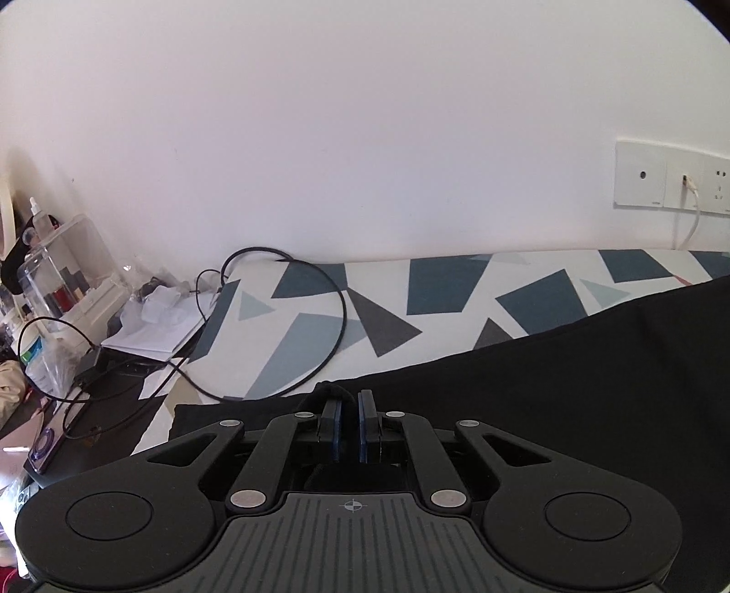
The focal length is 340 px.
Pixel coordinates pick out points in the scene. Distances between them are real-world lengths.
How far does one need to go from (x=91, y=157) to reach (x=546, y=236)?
71.8 centimetres

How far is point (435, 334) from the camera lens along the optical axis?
1.097 feet

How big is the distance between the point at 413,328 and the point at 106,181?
55.8 cm

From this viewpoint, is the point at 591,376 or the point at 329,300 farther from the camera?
the point at 329,300

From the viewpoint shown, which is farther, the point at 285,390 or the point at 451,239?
the point at 451,239

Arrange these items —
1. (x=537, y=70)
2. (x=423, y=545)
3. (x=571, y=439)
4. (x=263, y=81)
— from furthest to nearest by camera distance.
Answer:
(x=263, y=81), (x=537, y=70), (x=571, y=439), (x=423, y=545)

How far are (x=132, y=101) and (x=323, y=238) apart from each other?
35.7 centimetres

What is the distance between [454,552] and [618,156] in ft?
1.41

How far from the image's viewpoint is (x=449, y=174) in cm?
35.3

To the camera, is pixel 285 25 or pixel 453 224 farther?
pixel 453 224

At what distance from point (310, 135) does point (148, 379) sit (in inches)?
15.24

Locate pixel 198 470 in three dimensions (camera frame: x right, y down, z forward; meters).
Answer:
(-0.032, 0.033, 0.062)

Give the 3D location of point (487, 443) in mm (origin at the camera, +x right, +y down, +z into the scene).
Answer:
(34, 32, 75)

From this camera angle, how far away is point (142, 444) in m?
0.28

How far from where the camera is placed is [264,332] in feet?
1.29

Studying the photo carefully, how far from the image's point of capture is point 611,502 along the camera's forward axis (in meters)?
0.04

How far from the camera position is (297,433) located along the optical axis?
86mm

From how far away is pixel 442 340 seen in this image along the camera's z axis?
12.80 inches

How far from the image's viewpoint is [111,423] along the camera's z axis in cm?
36.8

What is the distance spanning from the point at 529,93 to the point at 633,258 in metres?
0.24

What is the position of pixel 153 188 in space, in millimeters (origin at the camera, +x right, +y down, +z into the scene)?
(-313, -201, 451)

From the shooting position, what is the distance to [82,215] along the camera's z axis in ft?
1.67

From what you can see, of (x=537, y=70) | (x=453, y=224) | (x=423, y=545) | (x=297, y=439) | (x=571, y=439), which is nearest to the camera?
(x=423, y=545)
